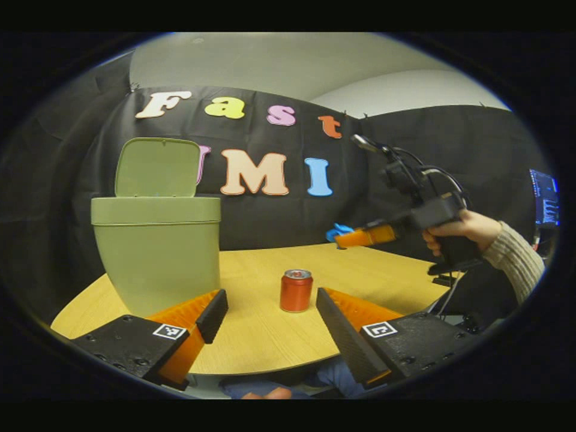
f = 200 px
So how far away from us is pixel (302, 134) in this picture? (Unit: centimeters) I'd estimate 100.4 cm.
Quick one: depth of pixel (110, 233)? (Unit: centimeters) About 16.1 cm from the camera.
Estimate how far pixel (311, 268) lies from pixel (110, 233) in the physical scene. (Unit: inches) About 24.2 in.
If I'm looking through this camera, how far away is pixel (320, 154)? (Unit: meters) Its depth is about 1.043 m.
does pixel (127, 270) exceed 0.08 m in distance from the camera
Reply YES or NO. YES
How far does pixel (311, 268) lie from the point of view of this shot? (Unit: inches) Estimated at 25.8 in.
